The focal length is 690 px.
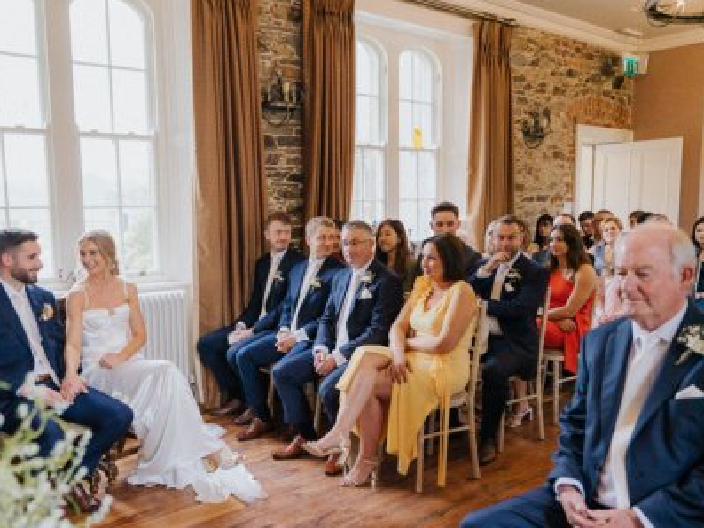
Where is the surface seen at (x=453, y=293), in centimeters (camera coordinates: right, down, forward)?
(49, 14, 340)

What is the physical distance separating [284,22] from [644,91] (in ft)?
17.4

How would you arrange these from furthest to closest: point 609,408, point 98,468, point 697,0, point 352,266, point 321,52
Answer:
point 697,0, point 321,52, point 352,266, point 98,468, point 609,408

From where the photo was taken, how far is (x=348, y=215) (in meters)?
5.43

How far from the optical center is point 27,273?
311 centimetres

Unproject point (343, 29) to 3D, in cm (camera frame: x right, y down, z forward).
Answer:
(-8, -177, 534)

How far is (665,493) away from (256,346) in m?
2.84

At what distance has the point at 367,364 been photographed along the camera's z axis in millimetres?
3393

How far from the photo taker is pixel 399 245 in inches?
191

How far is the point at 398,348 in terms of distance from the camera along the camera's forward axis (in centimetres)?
348

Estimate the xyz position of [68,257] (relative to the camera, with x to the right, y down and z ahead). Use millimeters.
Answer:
(-1842, -41, 4383)

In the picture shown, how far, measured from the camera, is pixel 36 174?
4275 millimetres

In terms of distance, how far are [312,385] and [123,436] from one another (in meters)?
1.26

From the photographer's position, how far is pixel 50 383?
3.25m

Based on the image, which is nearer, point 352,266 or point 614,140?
point 352,266

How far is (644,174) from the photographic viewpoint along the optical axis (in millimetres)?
7980

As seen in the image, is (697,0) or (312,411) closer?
(312,411)

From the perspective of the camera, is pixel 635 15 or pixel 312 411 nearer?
pixel 312 411

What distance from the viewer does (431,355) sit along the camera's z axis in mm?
3398

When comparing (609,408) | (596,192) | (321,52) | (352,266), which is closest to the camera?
(609,408)

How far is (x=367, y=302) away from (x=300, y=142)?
1857 millimetres

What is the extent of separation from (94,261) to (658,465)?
2707 millimetres

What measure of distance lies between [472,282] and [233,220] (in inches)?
65.6
